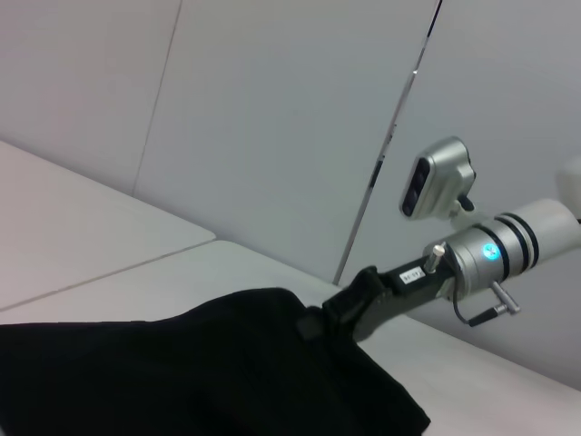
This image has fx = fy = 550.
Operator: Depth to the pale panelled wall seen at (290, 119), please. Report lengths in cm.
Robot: 85.7 cm.
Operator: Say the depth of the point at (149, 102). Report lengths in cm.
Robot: 93.4 cm.
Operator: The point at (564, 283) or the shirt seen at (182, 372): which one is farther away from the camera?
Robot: The point at (564, 283).
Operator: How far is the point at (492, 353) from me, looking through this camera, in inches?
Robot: 31.1 in.
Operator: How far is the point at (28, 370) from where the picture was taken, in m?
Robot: 0.401 m.
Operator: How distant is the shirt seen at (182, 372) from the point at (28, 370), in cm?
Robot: 11.1 cm.
